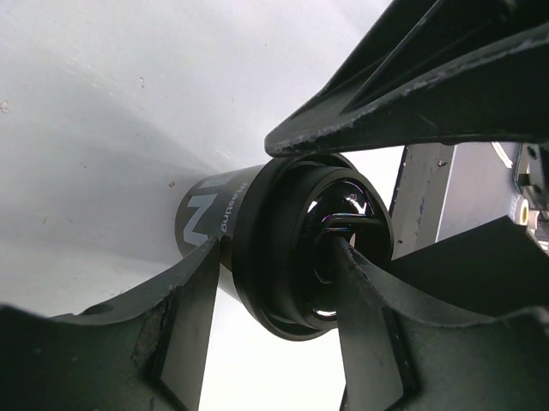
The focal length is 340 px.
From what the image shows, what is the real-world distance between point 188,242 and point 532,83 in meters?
0.165

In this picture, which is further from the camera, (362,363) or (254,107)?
(254,107)

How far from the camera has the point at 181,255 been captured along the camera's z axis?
21.1cm

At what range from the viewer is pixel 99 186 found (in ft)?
0.582

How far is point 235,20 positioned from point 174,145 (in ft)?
0.324

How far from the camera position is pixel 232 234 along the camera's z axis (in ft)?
0.481

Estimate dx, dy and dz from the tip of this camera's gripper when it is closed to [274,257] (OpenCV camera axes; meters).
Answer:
(0.001, 0.002, -0.018)

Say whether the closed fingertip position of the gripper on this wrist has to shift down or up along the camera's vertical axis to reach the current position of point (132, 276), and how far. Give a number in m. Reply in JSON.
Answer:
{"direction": "down", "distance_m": 0.022}

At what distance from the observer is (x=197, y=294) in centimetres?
10.9

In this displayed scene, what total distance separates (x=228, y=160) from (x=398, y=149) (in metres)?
0.233

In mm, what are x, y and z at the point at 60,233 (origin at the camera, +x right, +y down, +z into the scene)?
(-109, 13, 166)

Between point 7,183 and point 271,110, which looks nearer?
point 7,183

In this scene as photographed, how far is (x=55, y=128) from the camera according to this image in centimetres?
16.2

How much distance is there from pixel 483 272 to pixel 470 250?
0.041 feet

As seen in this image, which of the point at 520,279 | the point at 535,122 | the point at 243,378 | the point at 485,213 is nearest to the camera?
the point at 535,122

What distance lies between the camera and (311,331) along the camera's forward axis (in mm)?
155

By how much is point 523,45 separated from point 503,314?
0.101m

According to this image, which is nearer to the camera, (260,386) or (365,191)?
(365,191)

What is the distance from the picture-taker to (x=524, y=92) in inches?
2.68

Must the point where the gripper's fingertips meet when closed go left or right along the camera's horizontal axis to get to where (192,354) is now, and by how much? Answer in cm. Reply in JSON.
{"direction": "left", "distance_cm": 2.4}

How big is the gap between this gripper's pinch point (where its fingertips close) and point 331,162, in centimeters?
4.8

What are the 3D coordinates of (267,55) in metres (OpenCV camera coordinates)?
(-0.008, -0.113, 0.247)

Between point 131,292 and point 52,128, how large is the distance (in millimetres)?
118

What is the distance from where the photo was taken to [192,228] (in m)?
0.182

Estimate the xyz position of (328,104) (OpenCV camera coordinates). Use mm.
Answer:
(17, -35, 111)

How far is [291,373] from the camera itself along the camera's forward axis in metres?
0.285

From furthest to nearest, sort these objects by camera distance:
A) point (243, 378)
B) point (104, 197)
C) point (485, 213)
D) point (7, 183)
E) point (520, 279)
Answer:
point (485, 213), point (243, 378), point (104, 197), point (7, 183), point (520, 279)
